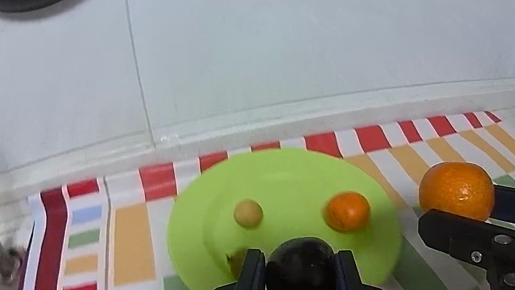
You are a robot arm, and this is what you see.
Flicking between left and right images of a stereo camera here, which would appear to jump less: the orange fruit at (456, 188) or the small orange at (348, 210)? the small orange
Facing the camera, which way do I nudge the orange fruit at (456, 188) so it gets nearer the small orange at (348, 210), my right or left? right
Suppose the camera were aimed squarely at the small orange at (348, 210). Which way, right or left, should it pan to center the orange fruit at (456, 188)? right
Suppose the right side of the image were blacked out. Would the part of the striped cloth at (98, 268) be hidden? no
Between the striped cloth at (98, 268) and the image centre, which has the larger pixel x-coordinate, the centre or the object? the centre
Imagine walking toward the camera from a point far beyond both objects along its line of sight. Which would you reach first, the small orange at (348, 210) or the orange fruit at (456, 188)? the small orange
